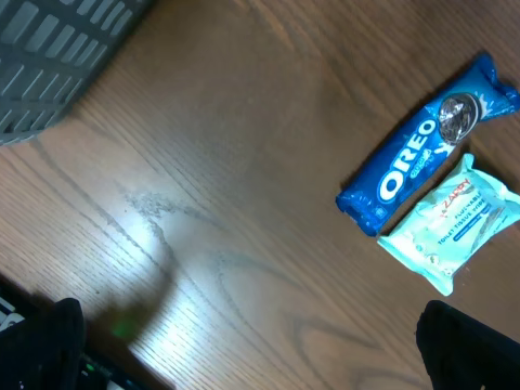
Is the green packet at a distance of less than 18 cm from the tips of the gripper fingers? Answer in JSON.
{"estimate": false}
